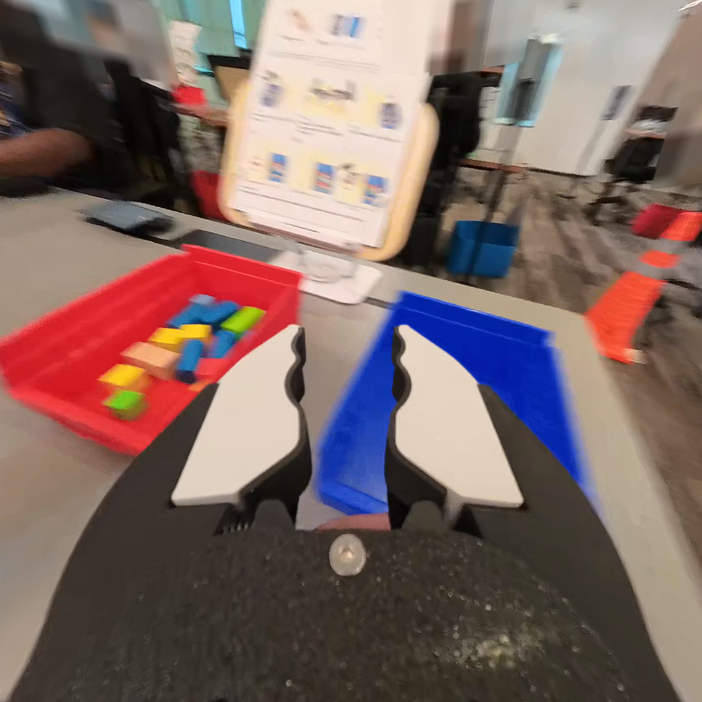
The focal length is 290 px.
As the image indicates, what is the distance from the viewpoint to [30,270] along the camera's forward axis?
1.860 feet

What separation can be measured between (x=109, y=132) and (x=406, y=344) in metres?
1.42

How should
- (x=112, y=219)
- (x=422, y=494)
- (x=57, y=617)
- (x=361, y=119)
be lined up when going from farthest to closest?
(x=112, y=219) > (x=361, y=119) > (x=422, y=494) > (x=57, y=617)

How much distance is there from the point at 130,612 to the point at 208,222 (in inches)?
36.70

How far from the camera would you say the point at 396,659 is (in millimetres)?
39

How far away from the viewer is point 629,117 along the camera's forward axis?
459.3cm

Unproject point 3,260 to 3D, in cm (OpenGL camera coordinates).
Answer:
(-68.5, 17.8, -58.0)

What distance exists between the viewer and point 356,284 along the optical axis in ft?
2.08

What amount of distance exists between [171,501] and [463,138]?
194.2cm

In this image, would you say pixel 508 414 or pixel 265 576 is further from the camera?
pixel 508 414

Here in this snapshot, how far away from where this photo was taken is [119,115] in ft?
3.64

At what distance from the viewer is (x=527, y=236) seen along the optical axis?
291.8 centimetres

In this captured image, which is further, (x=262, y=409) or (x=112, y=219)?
(x=112, y=219)

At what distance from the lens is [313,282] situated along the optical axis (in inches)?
24.43

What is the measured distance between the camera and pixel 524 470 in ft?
0.22

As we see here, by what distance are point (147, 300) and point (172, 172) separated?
1443 mm

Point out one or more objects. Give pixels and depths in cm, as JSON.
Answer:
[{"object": "blue bin", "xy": [493, 357], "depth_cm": 43.8}]

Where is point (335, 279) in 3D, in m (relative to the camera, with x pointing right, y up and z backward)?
(-0.034, 0.154, -0.636)
